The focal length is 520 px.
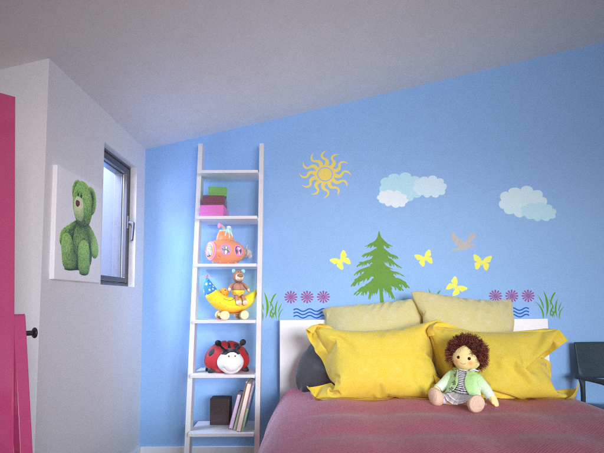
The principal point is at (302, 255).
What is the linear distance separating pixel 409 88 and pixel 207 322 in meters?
1.86

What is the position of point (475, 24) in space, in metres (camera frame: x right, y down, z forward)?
(0.85, -1.13, 2.56)

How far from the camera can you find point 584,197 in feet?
10.3

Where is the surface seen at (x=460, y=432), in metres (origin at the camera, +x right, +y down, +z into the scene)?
(0.55, 0.62, 1.81)

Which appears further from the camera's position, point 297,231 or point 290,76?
point 297,231

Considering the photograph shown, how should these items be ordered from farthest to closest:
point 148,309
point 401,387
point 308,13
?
point 148,309
point 401,387
point 308,13

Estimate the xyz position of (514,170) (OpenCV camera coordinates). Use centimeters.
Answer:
(129, -52, 317)

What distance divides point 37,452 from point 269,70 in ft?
6.25

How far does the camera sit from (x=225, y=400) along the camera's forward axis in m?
2.86

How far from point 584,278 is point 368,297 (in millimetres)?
1293

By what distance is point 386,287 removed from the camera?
3112mm

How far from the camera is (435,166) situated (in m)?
3.17

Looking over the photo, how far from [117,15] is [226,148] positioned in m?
1.39

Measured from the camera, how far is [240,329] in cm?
309

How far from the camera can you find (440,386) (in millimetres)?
2328

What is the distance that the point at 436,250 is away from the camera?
3129 millimetres

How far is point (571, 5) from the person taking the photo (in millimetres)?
2607

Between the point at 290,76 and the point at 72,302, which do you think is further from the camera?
the point at 290,76

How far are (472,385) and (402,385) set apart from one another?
30 centimetres

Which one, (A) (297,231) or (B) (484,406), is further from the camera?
(A) (297,231)

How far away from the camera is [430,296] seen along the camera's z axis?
2853 millimetres

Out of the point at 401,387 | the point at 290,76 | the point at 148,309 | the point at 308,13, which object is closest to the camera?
the point at 308,13

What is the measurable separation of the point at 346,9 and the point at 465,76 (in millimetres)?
1359
